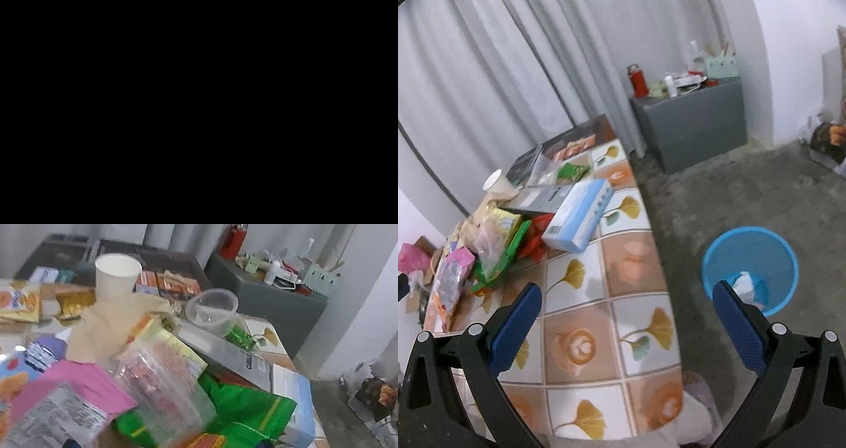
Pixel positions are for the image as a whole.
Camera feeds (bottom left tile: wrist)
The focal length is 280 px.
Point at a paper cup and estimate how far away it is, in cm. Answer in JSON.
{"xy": [117, 276], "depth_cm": 38.6}
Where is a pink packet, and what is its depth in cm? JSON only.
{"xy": [70, 401], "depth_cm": 23.2}
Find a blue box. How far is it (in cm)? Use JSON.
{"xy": [303, 423], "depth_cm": 33.3}
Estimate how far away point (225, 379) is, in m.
0.373
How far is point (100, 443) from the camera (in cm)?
27.5
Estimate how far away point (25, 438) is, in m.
0.209
